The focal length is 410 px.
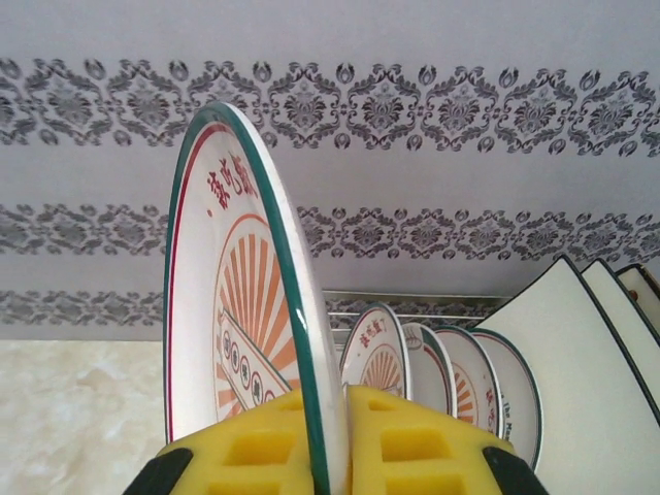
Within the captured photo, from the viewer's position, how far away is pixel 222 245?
17.9 centimetres

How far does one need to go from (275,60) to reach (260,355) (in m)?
0.224

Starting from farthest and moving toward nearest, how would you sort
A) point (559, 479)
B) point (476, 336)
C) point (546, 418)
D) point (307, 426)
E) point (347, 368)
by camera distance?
1. point (347, 368)
2. point (476, 336)
3. point (546, 418)
4. point (559, 479)
5. point (307, 426)

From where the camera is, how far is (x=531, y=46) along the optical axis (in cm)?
27.8

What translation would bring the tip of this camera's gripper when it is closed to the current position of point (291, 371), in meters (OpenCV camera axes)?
(-0.012, 0.000, 0.026)

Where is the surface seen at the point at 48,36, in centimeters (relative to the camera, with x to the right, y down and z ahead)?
(-19.2, -14.7, 27.3)

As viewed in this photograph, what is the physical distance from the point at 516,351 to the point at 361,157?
0.222 meters

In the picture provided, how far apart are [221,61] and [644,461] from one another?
0.397 meters

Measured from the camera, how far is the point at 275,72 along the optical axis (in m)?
0.292

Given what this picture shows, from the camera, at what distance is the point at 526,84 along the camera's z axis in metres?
0.296

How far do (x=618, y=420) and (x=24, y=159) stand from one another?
514 mm

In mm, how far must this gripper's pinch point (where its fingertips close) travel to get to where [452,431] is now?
32

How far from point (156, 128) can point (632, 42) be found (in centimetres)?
35.3

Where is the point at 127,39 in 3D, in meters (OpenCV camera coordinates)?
(-0.139, -0.145, 0.275)

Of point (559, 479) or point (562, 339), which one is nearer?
point (559, 479)

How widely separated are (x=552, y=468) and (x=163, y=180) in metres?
0.405

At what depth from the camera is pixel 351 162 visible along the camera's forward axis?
34.7 centimetres

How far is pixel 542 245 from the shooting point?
0.421m

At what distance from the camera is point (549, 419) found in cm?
33.8

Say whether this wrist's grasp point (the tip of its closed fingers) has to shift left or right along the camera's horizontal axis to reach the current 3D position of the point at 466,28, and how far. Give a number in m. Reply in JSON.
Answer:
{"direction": "right", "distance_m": 0.091}

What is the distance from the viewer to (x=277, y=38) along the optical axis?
27.5 centimetres

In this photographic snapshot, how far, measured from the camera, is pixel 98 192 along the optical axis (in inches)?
14.49

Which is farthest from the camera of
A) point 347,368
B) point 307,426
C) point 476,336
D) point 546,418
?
point 347,368

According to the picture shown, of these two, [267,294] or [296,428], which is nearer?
[296,428]

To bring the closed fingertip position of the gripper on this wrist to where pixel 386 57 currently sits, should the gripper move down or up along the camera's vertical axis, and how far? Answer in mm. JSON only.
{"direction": "up", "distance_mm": 172}

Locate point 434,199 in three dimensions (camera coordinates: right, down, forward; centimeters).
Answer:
(9.7, -4.8, 37.6)

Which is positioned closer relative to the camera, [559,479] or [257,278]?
[257,278]
